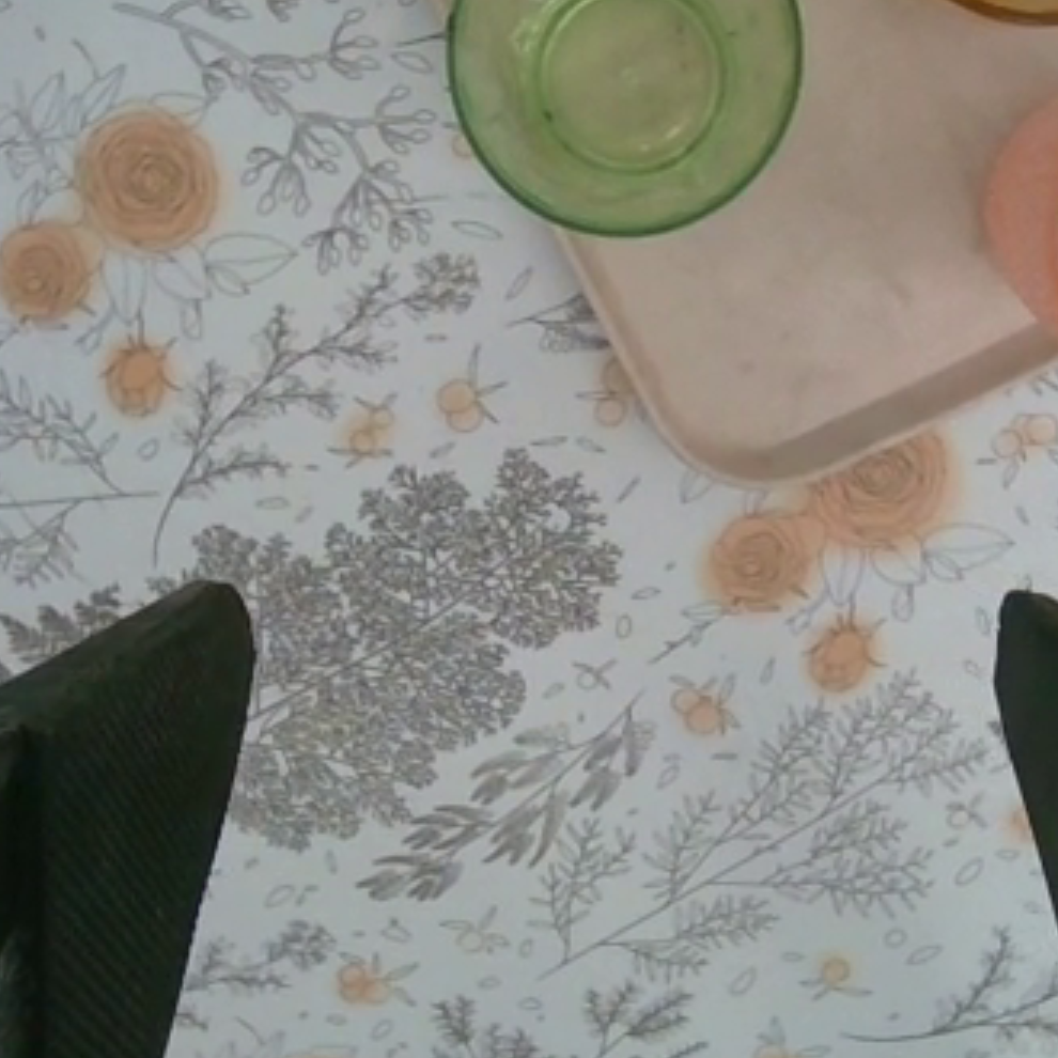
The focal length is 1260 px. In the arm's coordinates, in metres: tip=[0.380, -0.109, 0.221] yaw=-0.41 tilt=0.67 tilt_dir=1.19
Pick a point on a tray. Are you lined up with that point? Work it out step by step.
Tray: at (793, 331)
Spot straight below the gripper: (648, 374)
Gap right in the image: about 0.040 m
Gap up in the image: about 0.011 m
Image right, in the arm's axes = (cos(yaw), sin(yaw)) = (cos(-0.41), sin(-0.41)) = (0.917, -0.399)
Image up, in the arm's axes = (-sin(yaw), cos(yaw)) = (0.399, 0.917)
Move = gap right * image right + gap up * image up = 0.040 * (0.917, -0.399) + 0.011 * (0.399, 0.917) = (0.041, -0.006) m
Target = tip + move = (0.380, -0.109) + (0.041, -0.006) = (0.421, -0.115) m
Length of the move = sqrt(0.041^2 + (-0.006)^2) = 0.041 m
Lined up (within 0.02 m)? 0.041 >= 0.02, so no
